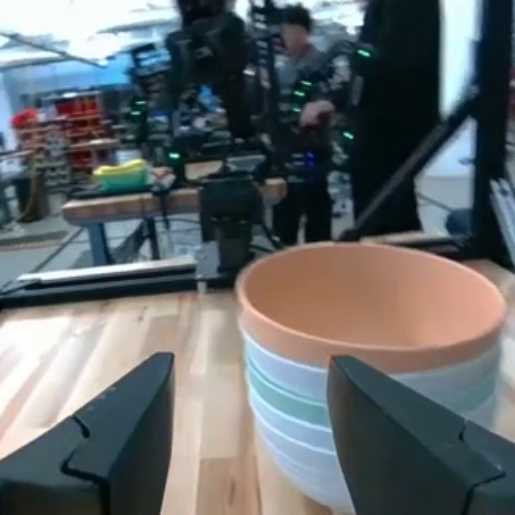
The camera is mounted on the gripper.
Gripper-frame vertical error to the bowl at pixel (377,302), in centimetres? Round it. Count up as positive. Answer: -8
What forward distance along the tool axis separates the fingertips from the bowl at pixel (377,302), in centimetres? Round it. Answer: 24
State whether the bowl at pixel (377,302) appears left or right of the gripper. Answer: right
